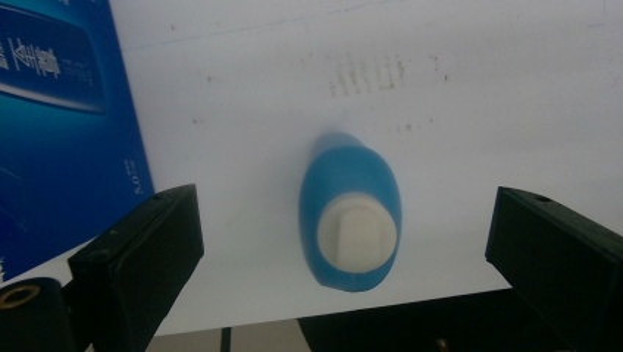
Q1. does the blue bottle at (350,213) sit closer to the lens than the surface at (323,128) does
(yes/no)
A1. yes

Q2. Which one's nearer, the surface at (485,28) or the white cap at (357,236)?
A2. The nearer one is the white cap at (357,236).

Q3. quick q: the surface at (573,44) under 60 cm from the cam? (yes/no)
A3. yes

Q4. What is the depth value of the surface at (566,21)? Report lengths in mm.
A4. Depth: 305 mm.

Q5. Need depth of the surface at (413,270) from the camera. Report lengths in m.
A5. Roughly 0.346 m.

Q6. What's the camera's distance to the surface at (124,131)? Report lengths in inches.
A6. It's about 10.8 in away.

